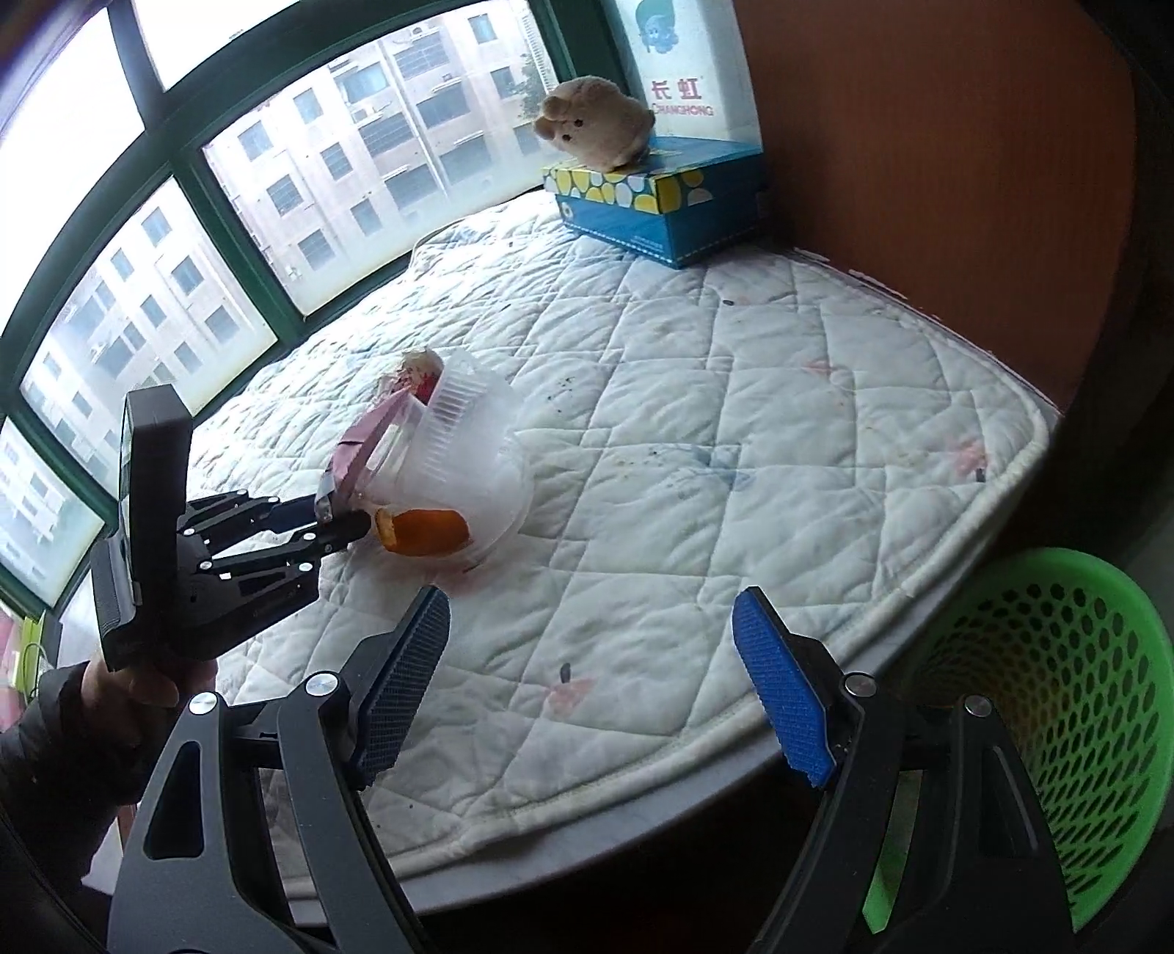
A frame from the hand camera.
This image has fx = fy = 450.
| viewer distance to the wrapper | 22 centimeters |
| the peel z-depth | 22 centimeters |
